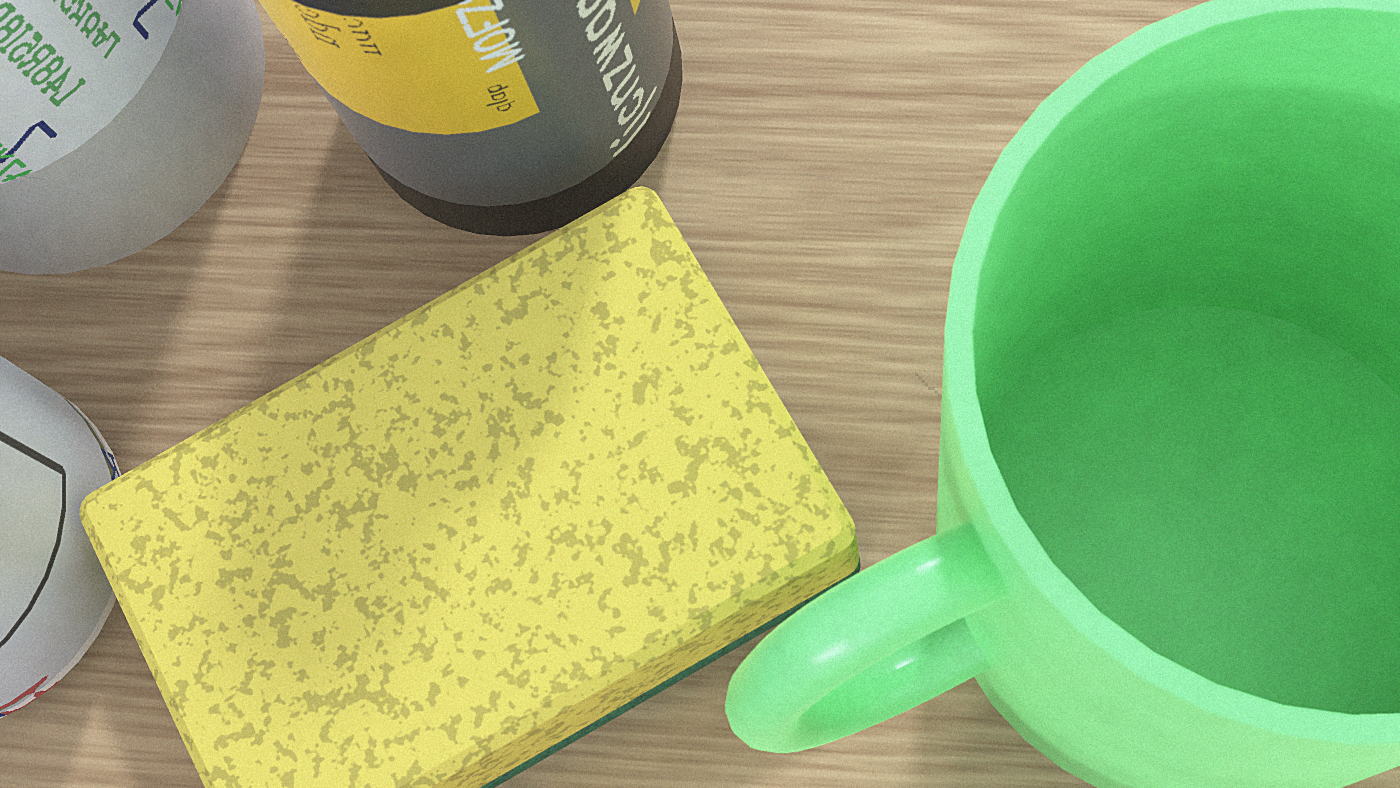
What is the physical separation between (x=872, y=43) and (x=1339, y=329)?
0.096 metres

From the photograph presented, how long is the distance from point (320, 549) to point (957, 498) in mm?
112

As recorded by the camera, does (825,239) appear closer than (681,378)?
No

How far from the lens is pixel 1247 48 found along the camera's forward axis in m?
0.231

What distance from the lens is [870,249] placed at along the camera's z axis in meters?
0.338

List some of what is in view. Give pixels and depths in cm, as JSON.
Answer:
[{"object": "sponge", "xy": [475, 525], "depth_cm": 29.9}]

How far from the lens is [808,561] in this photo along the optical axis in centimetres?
29.3

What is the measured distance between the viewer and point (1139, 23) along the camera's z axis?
1.128 feet

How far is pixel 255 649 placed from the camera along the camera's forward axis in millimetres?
298

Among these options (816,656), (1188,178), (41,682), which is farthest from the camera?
(41,682)

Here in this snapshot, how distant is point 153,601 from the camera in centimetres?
30.2

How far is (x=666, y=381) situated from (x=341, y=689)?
0.068m

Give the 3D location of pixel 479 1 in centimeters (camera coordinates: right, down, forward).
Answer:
(-3.0, -5.3, 26.5)

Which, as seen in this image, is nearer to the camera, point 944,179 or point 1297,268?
point 1297,268

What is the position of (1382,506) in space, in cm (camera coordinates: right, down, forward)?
(11.0, 1.8, 31.2)

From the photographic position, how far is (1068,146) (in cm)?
23.3

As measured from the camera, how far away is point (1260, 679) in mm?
307

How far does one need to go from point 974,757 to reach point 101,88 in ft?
0.574
